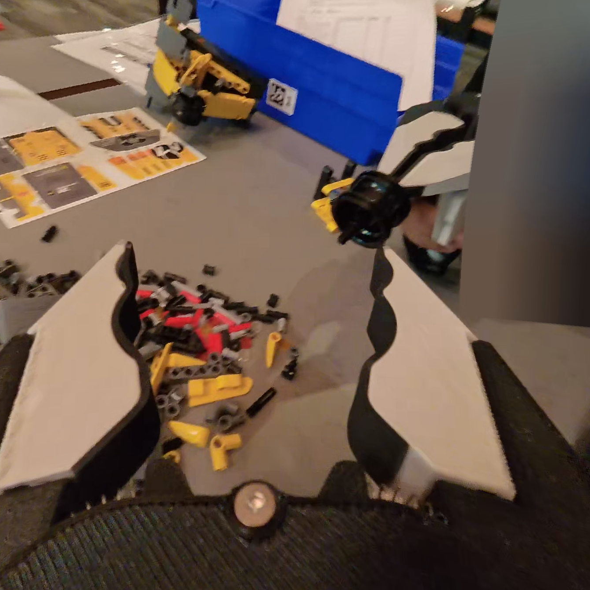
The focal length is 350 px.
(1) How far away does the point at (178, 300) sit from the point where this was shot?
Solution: It's about 23.7 centimetres away.
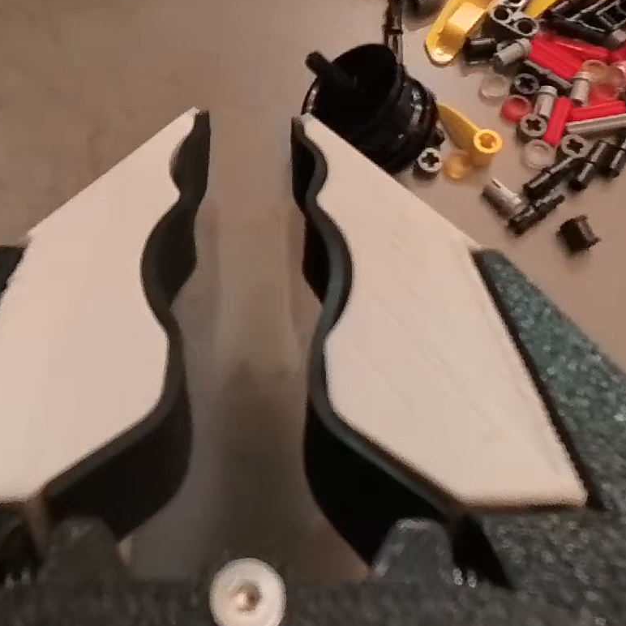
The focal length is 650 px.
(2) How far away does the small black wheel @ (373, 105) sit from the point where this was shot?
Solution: It's about 15.5 centimetres away.
